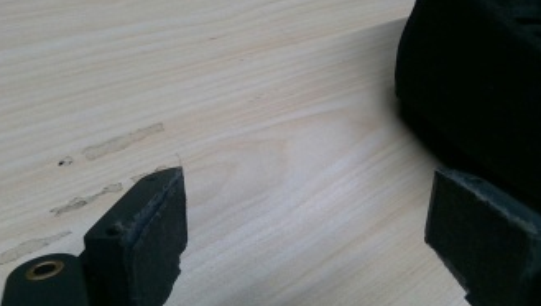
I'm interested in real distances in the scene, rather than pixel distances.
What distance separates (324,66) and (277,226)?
120 mm

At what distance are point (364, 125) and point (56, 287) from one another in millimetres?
174

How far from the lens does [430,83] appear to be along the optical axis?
0.185 m

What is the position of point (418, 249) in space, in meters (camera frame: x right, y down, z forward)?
(0.068, 0.044, 0.160)

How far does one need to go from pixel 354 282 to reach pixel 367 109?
106 mm

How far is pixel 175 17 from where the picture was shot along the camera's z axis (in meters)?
0.247

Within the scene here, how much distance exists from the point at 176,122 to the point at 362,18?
6.67 inches

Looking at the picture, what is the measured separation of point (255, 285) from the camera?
142 mm

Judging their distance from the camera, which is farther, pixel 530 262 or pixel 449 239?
pixel 449 239

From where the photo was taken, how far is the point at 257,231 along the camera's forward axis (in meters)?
0.157

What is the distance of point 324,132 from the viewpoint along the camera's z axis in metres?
0.198

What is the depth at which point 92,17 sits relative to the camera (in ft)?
0.775

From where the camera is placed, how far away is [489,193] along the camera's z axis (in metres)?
0.082

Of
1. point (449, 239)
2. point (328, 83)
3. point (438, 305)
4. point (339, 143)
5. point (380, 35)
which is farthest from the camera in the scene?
point (380, 35)

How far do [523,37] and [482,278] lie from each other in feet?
0.393

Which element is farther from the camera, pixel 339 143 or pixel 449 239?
pixel 339 143

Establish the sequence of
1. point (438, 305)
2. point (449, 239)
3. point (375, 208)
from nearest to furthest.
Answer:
point (449, 239)
point (438, 305)
point (375, 208)

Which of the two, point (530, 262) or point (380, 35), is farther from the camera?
point (380, 35)

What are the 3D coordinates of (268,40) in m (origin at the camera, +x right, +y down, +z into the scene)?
(-0.001, -0.075, 0.243)

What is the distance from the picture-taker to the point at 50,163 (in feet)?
0.545

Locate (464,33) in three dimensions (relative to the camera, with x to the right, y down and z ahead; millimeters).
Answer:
(90, -55, 166)

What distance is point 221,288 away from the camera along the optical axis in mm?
140

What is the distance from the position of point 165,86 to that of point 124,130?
3.8 cm
